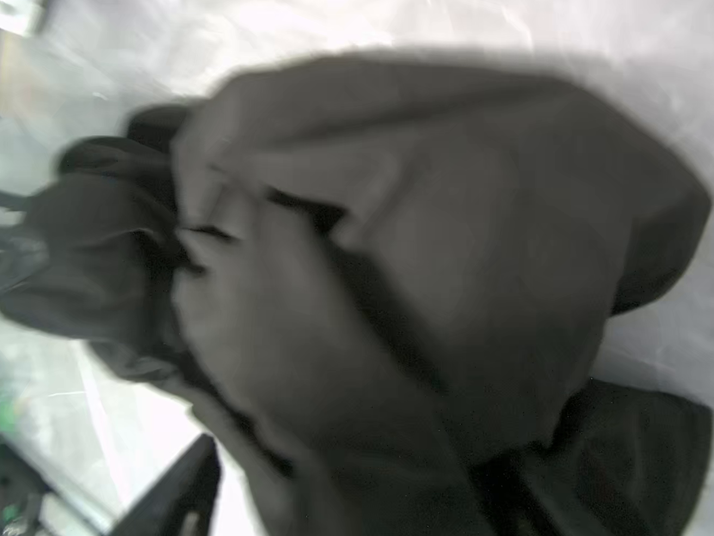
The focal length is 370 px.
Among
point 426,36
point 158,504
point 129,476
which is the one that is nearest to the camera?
point 158,504

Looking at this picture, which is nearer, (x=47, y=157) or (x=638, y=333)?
(x=638, y=333)

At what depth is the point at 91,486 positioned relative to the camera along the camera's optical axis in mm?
301

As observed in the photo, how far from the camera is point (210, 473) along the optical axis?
93 mm

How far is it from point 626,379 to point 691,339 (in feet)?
0.092

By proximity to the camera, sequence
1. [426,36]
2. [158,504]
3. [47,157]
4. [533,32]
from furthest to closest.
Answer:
[47,157]
[426,36]
[533,32]
[158,504]

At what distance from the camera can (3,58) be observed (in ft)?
1.288

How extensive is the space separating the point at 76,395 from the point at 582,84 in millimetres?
417

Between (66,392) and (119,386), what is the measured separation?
0.241 ft

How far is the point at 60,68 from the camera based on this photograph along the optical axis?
0.352 metres

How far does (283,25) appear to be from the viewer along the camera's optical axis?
238mm

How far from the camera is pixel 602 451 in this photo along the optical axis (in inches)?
4.55

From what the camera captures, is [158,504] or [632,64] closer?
[158,504]

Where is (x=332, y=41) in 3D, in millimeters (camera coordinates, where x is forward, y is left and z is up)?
(222, 16, 135)

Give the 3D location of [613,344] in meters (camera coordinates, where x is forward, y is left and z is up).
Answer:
(0.161, -0.110, -0.030)

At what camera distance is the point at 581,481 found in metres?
0.109

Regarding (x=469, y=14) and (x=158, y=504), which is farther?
(x=469, y=14)

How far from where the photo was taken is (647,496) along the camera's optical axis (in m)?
0.121

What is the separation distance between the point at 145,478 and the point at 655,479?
0.306 m

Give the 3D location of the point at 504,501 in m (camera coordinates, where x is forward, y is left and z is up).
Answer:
(0.085, -0.033, -0.048)

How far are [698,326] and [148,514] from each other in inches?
7.59

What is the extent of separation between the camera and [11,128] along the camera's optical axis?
389mm

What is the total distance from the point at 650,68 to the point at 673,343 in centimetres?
11.0
